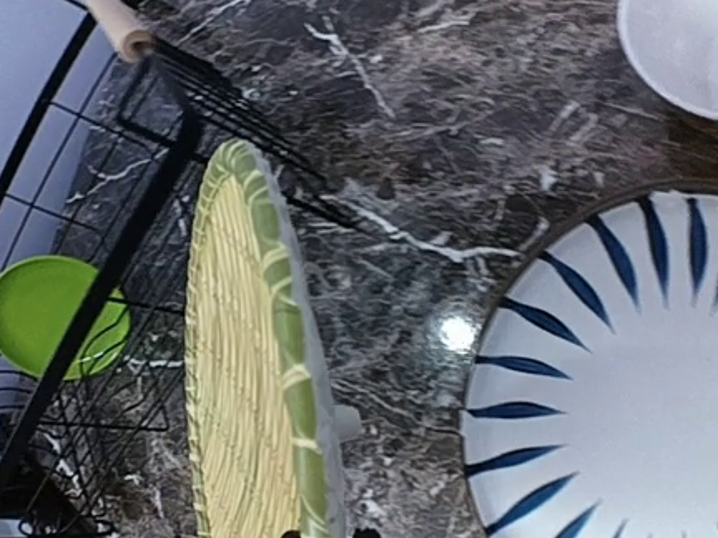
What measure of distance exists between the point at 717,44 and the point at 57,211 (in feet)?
2.754

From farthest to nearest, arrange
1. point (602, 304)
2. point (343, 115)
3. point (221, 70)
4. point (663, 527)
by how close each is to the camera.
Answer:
point (221, 70) → point (343, 115) → point (602, 304) → point (663, 527)

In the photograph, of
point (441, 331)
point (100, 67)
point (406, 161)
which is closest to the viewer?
point (441, 331)

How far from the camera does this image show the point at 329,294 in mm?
388

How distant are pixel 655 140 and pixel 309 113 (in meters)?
0.274

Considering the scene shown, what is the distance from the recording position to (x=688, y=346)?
22.3cm

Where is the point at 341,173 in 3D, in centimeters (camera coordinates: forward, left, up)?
(41.1, 1.3, 7.0)

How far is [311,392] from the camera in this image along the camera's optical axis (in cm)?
7.9

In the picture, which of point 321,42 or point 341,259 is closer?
point 341,259

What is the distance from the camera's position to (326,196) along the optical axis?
16.32 inches

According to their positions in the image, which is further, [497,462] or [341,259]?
[341,259]

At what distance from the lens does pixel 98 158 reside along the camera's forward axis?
0.720 meters

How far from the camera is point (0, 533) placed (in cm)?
61.1

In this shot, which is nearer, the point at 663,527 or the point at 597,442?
the point at 663,527

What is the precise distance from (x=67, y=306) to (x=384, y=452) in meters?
0.358

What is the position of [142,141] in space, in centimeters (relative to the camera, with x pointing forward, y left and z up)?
(64.4, 26.2, 15.4)

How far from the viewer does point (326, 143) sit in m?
0.430

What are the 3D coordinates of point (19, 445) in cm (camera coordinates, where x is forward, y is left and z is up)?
(32.3, 22.7, -12.0)

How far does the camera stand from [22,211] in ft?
2.432

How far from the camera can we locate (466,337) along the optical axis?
316 millimetres

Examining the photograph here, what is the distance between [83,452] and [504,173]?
516 millimetres

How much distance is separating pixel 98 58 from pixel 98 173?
24.6 cm

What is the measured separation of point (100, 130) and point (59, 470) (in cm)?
47.3
